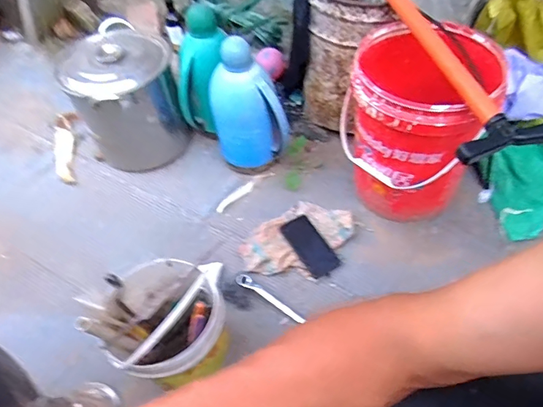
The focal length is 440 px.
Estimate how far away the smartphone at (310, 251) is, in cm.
99.7
